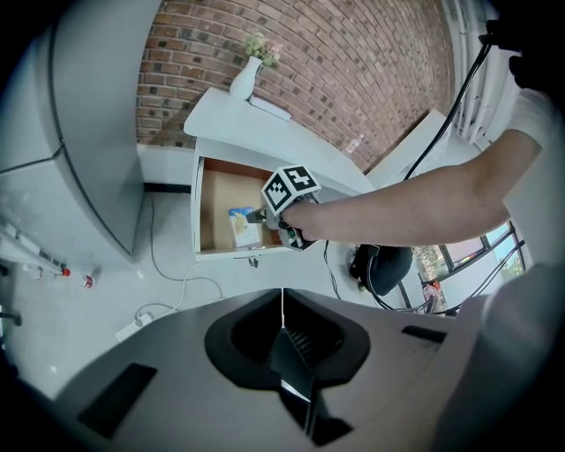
By my estimate, the drawer at (211,207) is 43.6 cm from the camera.
By my estimate, the point at (349,253) is 174.7 cm from the camera.
By my estimate, the point at (232,175) is 50.5 cm from the camera.
By my estimate, the point at (352,124) is 95.8 cm from the camera.
By my estimate, the point at (338,228) is 21.4 cm from the camera.
By my estimate, the point at (305,217) is 23.6 cm from the camera.
Taking depth into account, the point at (192,257) and the drawer at (211,207) are 53.3 cm apart.
Measured from the camera, the point at (192,257) is 74.6 cm away.
